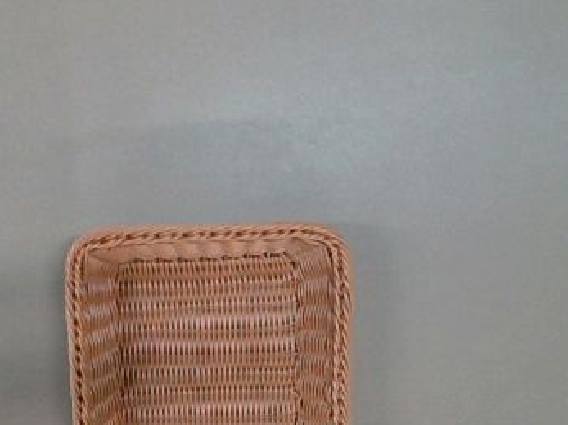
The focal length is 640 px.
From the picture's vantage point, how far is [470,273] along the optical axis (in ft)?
2.04

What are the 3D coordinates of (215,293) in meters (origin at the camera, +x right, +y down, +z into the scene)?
(-0.065, 0.076, 0.587)

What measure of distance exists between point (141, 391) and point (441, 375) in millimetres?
288

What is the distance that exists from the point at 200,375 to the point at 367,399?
0.16 m

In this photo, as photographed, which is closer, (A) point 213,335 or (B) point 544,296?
(A) point 213,335

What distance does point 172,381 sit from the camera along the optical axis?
1.915ft

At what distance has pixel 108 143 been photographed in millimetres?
575

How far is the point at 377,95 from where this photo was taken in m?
0.61

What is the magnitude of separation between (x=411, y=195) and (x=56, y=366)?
0.37 metres

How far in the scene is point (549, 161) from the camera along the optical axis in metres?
0.63

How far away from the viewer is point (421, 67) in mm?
610

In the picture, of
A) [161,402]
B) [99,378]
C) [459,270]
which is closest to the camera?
[99,378]

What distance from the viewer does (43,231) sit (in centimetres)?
57.0

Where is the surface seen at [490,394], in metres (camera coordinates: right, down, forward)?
(0.198, 0.177, 0.629)

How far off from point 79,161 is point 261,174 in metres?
0.17

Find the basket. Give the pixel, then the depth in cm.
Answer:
(211, 232), 55.3 cm

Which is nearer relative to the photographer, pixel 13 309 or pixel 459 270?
pixel 13 309

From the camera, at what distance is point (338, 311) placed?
21.49 inches
